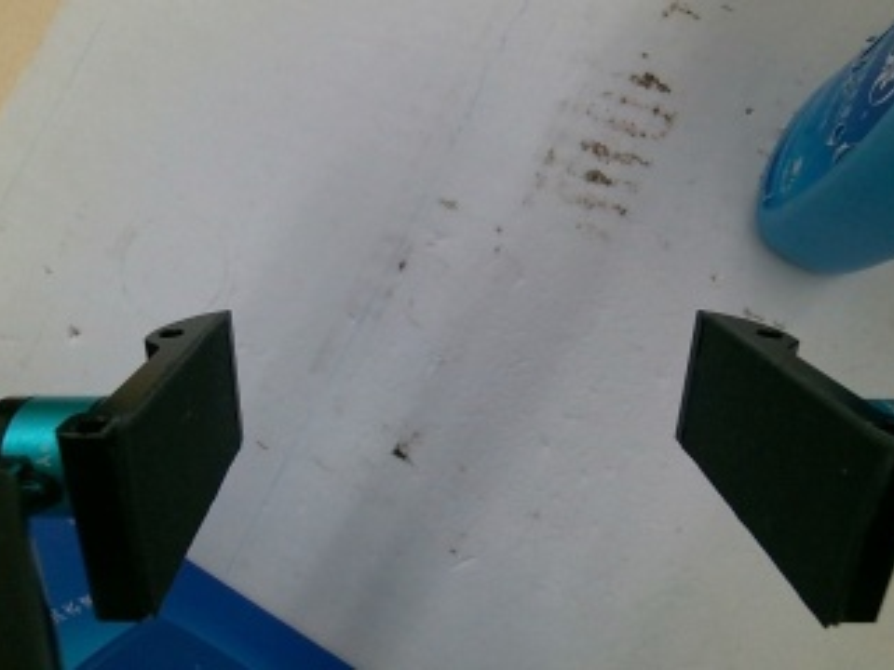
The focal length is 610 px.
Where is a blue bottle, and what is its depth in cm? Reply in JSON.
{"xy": [884, 174], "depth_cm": 16.4}
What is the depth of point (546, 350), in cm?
24.1
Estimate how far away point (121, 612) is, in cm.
7.5
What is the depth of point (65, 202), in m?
0.279
